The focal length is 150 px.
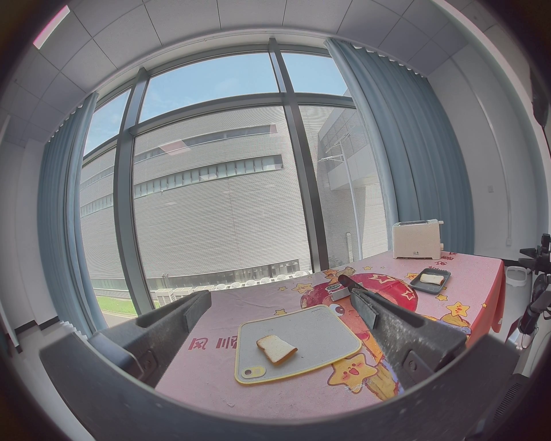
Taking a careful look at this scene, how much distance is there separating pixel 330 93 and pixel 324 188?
36.12 inches

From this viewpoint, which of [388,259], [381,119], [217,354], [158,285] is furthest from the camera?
[158,285]

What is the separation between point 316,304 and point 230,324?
0.268m

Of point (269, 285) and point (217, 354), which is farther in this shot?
point (269, 285)

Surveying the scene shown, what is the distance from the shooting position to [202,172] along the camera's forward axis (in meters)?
0.989

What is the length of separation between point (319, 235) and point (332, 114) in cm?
100.4

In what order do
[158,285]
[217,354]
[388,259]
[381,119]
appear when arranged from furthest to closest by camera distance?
[158,285] > [381,119] > [388,259] > [217,354]

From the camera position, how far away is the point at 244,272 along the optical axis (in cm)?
103.6

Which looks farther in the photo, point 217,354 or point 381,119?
point 381,119

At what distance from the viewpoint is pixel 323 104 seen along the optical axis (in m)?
1.042

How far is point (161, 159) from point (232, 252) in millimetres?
925

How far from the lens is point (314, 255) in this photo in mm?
1016

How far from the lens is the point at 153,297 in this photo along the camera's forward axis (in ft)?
3.197

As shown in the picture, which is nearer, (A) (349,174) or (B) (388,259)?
(B) (388,259)

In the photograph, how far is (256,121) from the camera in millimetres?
1012

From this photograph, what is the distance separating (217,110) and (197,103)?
0.614 feet

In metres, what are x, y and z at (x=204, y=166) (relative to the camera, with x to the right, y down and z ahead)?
(-0.509, -0.391, 0.990)

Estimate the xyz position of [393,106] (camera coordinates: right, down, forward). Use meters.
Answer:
(1.070, -1.037, 0.922)

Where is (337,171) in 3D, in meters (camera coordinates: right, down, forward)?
(0.463, -0.368, 1.040)

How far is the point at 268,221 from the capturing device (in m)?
1.039

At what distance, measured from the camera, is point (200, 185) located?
0.991m

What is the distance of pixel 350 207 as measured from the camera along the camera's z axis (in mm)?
1049

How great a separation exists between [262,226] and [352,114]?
1.237 meters
